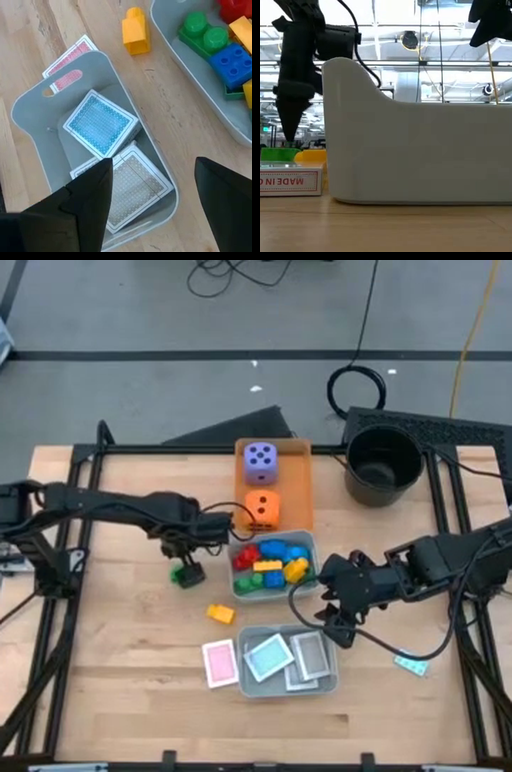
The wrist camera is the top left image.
To be level with the teal card at (101, 125), the gripper must still advance 17.1 centimetres.
The white card at (134, 183) is located 13.9 centimetres from the end effector's fingertips.
Compared with the fingertips, the teal card at (101, 125) sits off to the side by 4.9 centimetres left.
